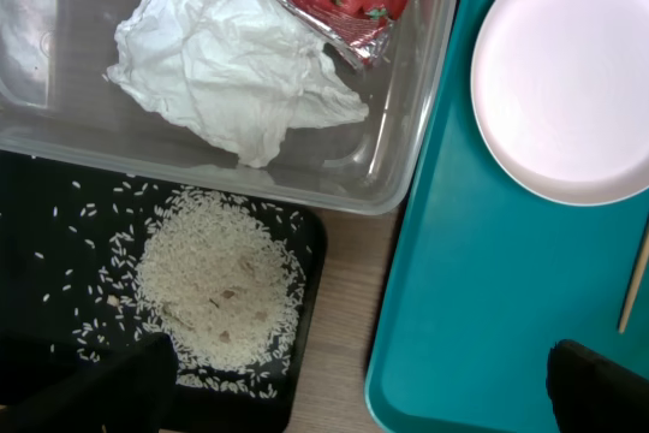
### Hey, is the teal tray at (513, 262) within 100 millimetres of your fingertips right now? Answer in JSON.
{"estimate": false}

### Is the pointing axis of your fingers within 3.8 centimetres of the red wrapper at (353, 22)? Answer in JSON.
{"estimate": false}

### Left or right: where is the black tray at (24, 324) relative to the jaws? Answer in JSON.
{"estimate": "left"}

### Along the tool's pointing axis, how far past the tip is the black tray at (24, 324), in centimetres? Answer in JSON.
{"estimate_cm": 16.8}

